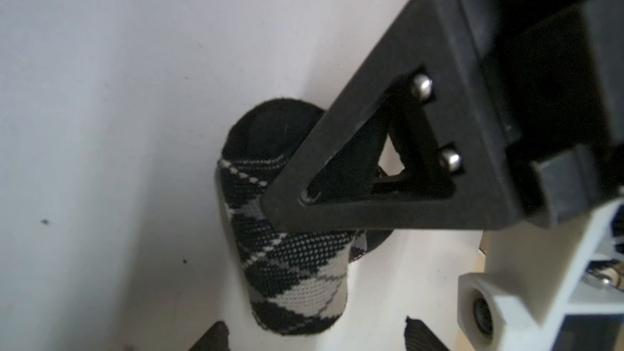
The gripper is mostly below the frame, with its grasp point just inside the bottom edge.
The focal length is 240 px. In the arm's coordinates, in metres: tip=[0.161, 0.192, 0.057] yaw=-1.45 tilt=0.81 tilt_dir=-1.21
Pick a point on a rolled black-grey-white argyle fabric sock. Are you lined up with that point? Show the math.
Rolled black-grey-white argyle fabric sock: at (293, 282)
Where the gripper would land if lowered straight down: (307, 328)
Offset right in the picture ≈ -0.004 m
Offset up in the picture ≈ 0.020 m
Picture right, in the arm's axes = (cos(yaw), sin(yaw)) = (cos(-1.45), sin(-1.45)) = (0.121, -0.993)
Picture up, in the arm's axes = (-sin(yaw), cos(yaw)) = (0.993, 0.121)
Move = offset right · picture right + offset up · picture up = -0.004 · (0.121, -0.993) + 0.020 · (0.993, 0.121) = (0.019, 0.006) m
Goal = tip + move = (0.161, 0.192) + (0.019, 0.006) = (0.180, 0.198) m
Distance to move = √(0.019² + 0.006²) = 0.01992 m
Lined up (within 0.02 m)? 0.01992 < 0.02, so yes
